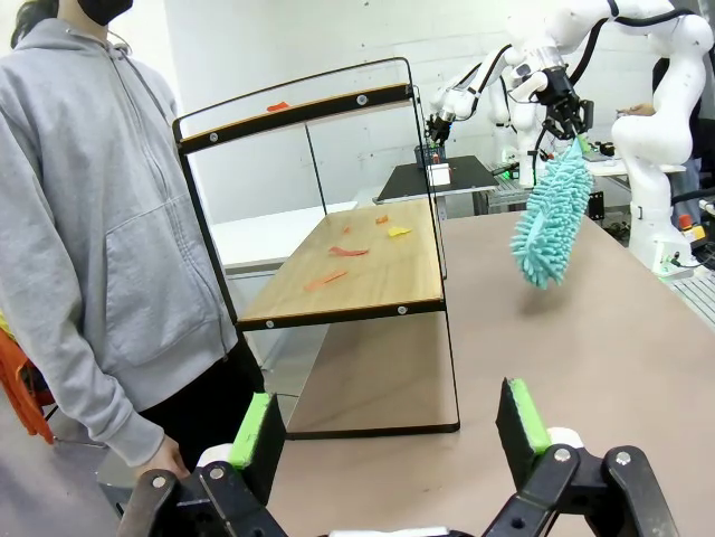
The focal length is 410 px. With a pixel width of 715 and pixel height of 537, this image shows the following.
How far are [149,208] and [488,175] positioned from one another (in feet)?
6.62

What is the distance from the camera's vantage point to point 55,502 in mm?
1194

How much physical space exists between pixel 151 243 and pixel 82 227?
0.11m

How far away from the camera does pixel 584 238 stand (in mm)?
805

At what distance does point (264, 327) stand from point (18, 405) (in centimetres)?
175.1

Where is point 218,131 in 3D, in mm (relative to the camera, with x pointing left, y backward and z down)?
(118, -313, -120)

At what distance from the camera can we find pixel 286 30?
10.182 feet

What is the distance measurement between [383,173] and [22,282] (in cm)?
336.2

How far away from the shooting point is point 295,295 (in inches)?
16.13

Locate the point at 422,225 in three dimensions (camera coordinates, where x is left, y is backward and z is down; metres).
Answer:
(-0.089, -0.552, -0.068)

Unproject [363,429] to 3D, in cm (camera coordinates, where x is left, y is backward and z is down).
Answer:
(-0.6, -43.6, 17.4)

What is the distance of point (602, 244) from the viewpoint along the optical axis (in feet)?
2.50

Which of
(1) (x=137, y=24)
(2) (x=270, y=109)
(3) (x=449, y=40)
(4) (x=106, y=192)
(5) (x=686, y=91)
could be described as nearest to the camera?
(2) (x=270, y=109)

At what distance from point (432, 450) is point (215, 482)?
34.0 centimetres

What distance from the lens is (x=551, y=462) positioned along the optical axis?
0.09 metres

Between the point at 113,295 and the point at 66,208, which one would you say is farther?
the point at 113,295

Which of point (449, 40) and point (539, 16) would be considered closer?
point (539, 16)

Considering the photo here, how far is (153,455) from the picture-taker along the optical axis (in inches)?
17.80

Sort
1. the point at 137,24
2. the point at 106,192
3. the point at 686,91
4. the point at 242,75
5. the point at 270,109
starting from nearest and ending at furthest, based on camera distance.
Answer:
1. the point at 270,109
2. the point at 106,192
3. the point at 686,91
4. the point at 137,24
5. the point at 242,75

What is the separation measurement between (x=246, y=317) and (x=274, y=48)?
3301mm

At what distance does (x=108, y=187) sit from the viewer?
0.47 m

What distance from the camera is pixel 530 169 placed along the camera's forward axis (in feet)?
6.60
